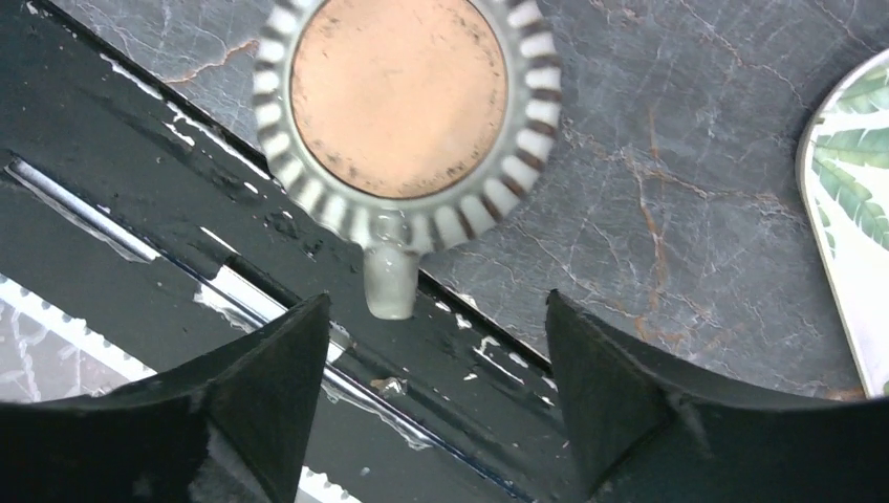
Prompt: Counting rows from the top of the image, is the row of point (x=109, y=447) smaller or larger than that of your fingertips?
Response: larger

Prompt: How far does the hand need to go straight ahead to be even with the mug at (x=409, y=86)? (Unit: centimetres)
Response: 3.0

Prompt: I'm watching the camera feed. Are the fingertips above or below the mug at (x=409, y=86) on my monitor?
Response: below

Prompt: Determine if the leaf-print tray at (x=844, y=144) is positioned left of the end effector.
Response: no

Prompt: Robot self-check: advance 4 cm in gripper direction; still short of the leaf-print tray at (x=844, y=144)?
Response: yes

